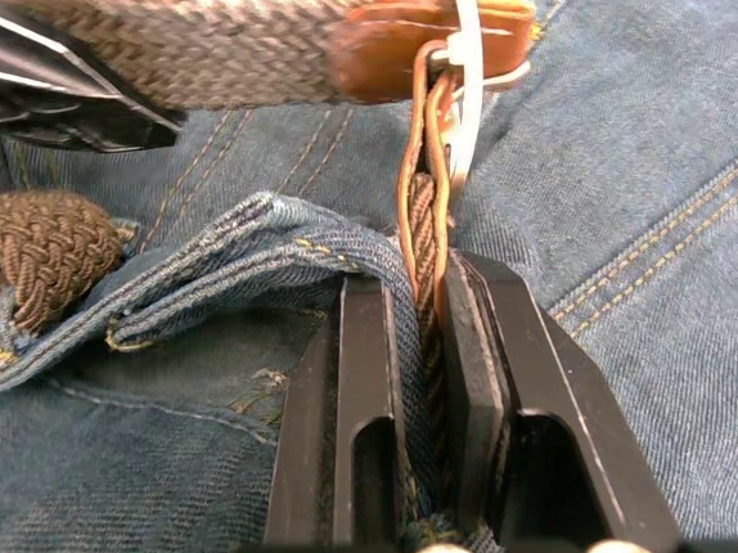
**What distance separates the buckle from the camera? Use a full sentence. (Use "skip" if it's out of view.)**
In camera coordinates, the buckle has a depth of 9.0 cm.

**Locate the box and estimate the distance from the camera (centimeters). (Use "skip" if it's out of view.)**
skip

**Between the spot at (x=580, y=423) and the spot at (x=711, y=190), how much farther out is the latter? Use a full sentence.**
Along the viewing axis, the spot at (x=711, y=190) lies beyond the spot at (x=580, y=423) by 9.1 cm.

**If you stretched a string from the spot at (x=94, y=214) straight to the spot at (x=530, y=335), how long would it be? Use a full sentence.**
Measured point to point, the spot at (x=94, y=214) and the spot at (x=530, y=335) are 11.8 cm apart.

